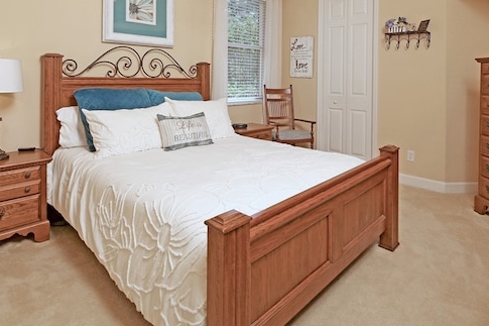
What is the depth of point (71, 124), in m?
2.863
